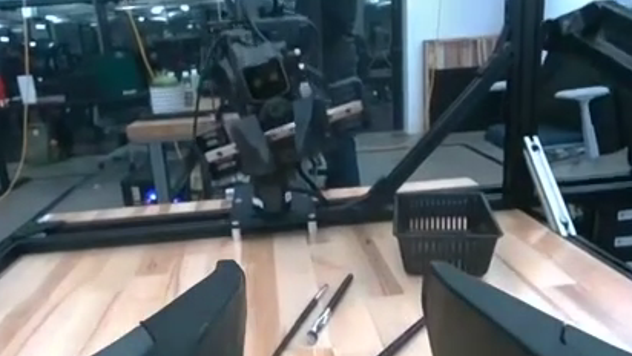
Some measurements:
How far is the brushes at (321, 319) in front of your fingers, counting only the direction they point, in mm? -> About 311 mm.
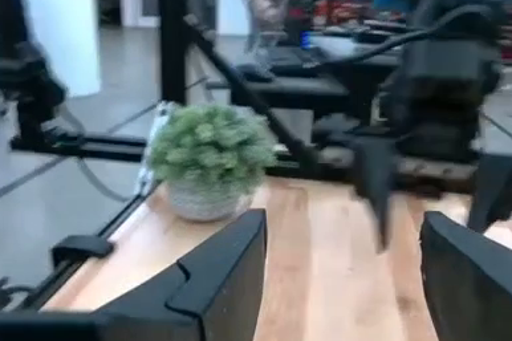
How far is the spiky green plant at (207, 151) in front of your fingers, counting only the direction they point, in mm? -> About 358 mm.
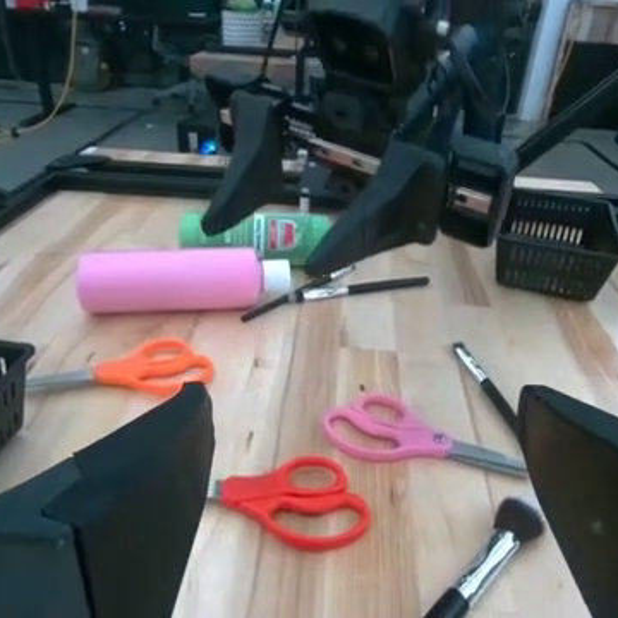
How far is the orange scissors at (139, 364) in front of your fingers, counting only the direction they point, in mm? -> About 249 mm.
